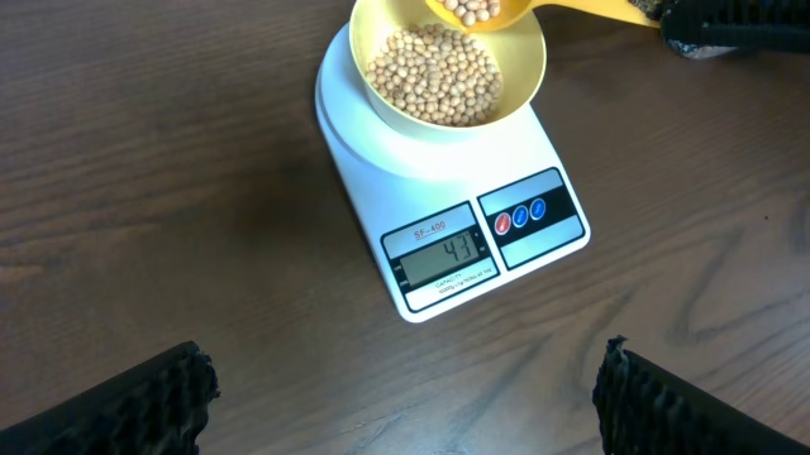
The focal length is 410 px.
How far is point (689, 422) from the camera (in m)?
0.070
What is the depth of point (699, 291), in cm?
31.2
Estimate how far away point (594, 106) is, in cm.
34.3
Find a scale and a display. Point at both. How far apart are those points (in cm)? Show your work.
Scale: pixel (468, 207), depth ≈ 28.2 cm
Display: pixel (453, 252), depth ≈ 27.8 cm
Offset in the image plane ≈ 3.2 cm
Depth offset = 28.2 - 27.8 = 0.4 cm
Total distance = sqrt(offset in the image plane^2 + depth offset^2) = sqrt(3.2^2 + 0.4^2) = 3.2 cm
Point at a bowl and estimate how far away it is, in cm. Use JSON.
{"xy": [519, 43], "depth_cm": 26.7}
